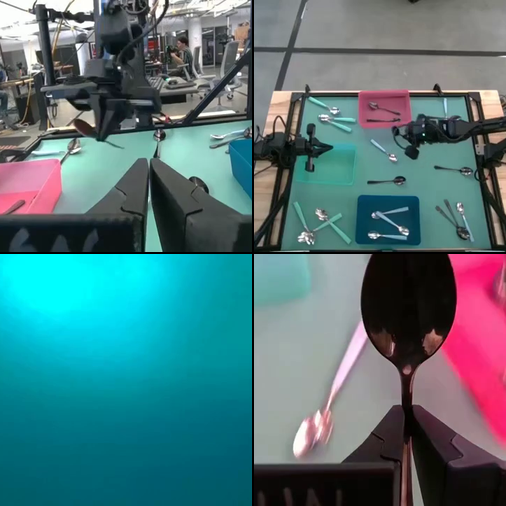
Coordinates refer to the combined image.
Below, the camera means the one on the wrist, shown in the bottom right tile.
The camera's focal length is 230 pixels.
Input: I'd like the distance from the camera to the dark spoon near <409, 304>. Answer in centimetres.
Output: Somewhere near 9.4 centimetres.
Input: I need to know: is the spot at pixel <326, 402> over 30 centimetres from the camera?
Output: No.
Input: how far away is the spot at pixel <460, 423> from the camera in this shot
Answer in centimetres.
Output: 23.2 centimetres.
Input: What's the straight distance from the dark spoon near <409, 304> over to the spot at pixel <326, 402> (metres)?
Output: The distance is about 0.167 metres.
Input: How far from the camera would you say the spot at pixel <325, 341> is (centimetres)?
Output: 26.7 centimetres.
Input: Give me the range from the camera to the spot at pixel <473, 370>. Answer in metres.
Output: Close to 0.242 metres.
